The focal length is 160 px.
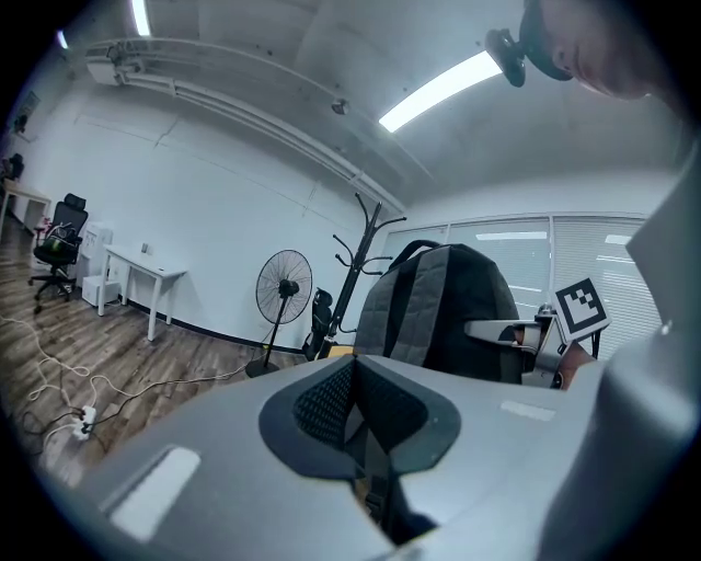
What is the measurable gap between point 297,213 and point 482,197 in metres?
2.276

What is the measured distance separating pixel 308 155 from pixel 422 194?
167.9 cm

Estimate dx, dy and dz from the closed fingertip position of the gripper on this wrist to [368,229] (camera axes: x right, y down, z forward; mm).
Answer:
(78, -296, 701)

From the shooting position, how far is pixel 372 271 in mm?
2562

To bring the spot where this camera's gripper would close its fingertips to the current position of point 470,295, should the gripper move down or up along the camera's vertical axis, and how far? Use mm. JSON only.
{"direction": "up", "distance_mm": 27}

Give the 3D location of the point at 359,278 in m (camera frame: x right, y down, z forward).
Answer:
(0.125, 0.018, 2.483)

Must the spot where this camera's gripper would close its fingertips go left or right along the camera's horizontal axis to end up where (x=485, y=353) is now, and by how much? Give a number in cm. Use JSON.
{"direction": "right", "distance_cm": 17.1}

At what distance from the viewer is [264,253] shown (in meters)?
1.963

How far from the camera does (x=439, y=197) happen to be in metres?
1.927

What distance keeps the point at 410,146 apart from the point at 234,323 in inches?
131.10

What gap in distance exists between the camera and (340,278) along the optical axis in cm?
248.7

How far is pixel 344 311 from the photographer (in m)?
0.788

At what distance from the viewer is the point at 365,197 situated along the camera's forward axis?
102.22 inches

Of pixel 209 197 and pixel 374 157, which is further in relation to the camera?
pixel 374 157

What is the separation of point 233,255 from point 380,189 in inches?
82.59

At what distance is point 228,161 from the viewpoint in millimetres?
1552

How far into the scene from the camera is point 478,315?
0.198m

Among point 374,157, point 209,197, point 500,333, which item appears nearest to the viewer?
point 500,333

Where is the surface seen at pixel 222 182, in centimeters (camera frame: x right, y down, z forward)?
(-158.7, -117.8, 157.1)

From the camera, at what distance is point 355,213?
2.541 m

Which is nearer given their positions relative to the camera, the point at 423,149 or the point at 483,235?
the point at 483,235

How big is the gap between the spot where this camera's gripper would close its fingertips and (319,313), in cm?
168.9

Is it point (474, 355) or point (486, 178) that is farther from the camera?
point (486, 178)

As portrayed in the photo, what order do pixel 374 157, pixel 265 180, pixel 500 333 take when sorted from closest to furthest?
pixel 500 333, pixel 265 180, pixel 374 157

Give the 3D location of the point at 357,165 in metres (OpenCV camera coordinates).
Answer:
(0.094, -1.714, 2.255)

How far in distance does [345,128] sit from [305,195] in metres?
1.093

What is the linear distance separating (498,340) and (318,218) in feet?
7.839
